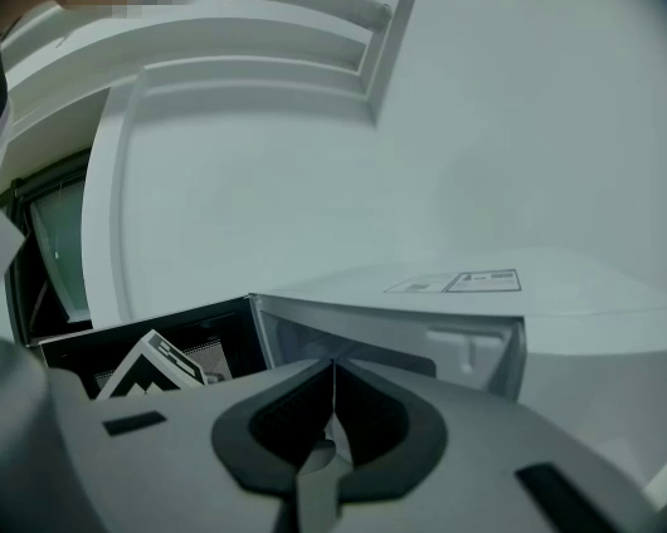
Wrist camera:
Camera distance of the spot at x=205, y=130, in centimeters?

46

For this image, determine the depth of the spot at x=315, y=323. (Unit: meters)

0.17

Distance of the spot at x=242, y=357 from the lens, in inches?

11

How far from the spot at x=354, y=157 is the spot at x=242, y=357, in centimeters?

75

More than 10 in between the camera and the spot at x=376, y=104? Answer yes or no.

Yes.

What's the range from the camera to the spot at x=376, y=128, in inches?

29

